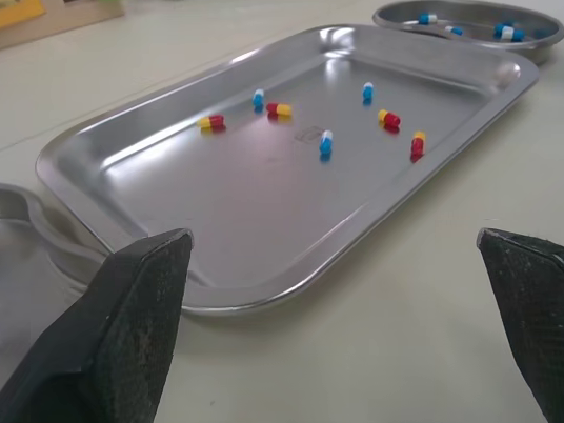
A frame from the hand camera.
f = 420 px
Tell me how far into the scene the surface at (221, 93) sits, measured from the camera.
[A] 56 centimeters [B] 33 centimeters [C] 93 centimeters [D] 20 centimeters
B
Camera distance of the surface at (304, 28)?
[A] 48 centimeters [B] 81 centimeters
A
does the camera sit more than 24 centimeters from the surface at (126, 18)
[A] No [B] Yes
B
closest to cam between the surface at (189, 106) and the surface at (339, 144)?
[A] the surface at (189, 106) [B] the surface at (339, 144)
B
